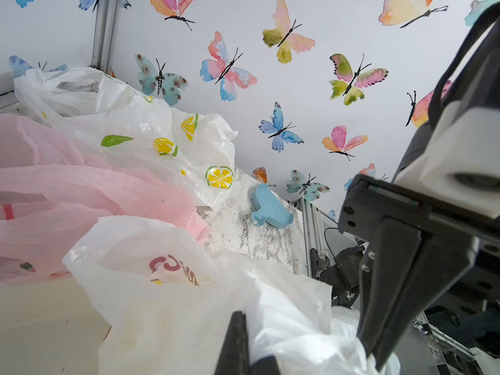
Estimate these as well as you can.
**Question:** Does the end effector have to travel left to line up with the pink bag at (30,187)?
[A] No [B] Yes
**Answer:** B

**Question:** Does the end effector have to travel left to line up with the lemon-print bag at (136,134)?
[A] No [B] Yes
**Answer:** B

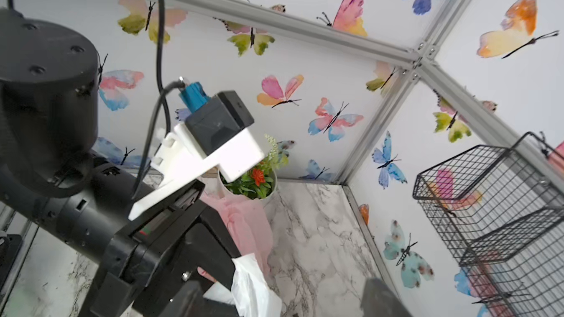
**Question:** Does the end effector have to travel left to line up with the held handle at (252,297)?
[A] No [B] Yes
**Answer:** B

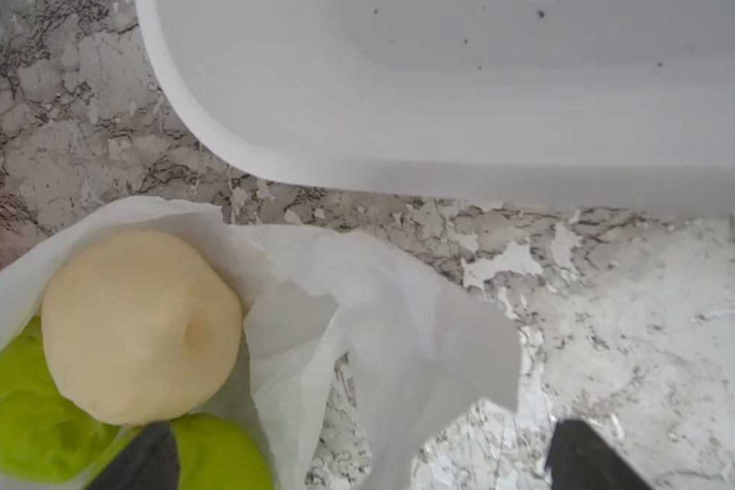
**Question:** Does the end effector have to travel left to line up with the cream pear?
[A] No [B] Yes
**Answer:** B

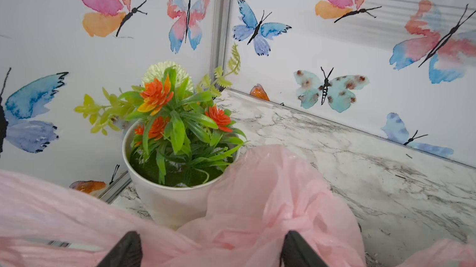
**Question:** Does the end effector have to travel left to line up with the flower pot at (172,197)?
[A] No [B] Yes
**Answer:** B

